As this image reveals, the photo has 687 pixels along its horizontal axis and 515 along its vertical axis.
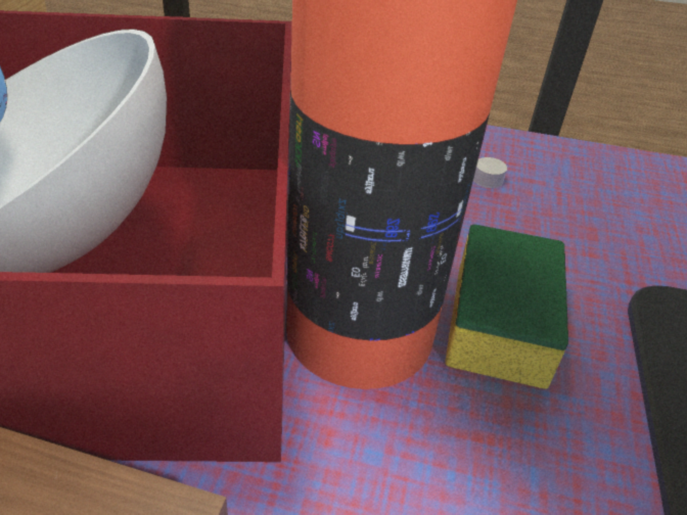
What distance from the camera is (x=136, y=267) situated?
40.9 cm

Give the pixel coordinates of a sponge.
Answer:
[509,307]

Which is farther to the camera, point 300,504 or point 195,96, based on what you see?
point 195,96

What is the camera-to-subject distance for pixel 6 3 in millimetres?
1379

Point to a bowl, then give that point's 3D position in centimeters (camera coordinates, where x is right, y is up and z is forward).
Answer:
(26, 151), at (-20.5, 6.8, 40.5)

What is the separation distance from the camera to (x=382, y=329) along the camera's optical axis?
0.322 m

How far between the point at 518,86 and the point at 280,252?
2.372 m

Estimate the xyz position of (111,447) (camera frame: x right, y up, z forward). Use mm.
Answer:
(-110, -90, 301)

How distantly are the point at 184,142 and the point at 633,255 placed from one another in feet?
1.105

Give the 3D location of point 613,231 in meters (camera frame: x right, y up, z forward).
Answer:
(0.198, 0.019, 0.479)

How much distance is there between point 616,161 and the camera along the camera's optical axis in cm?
55.4

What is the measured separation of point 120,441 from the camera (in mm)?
298

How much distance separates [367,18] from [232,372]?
0.149 metres

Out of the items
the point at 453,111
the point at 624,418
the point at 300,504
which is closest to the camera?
the point at 453,111

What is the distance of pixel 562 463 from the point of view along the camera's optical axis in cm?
32.8

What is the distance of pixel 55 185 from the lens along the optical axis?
26.5 cm

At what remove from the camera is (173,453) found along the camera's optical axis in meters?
0.306

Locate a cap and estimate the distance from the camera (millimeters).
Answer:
[490, 173], 503 millimeters

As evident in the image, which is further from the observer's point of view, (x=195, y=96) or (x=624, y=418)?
(x=195, y=96)

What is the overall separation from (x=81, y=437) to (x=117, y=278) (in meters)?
0.106
